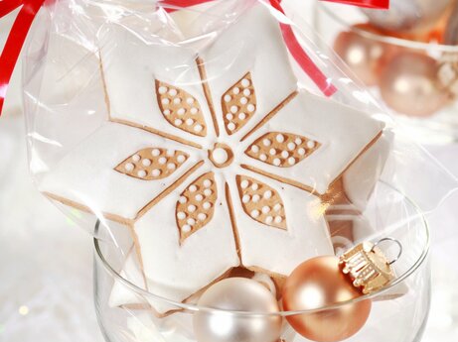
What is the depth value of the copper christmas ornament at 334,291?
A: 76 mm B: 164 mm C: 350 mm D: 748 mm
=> C
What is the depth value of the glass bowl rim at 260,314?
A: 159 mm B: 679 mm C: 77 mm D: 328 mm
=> D
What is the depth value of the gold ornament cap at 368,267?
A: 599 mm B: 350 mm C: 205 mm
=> B
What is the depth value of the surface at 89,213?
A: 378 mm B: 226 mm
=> A
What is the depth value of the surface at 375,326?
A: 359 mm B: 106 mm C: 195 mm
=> A
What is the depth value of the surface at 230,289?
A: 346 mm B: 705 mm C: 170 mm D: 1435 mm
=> A
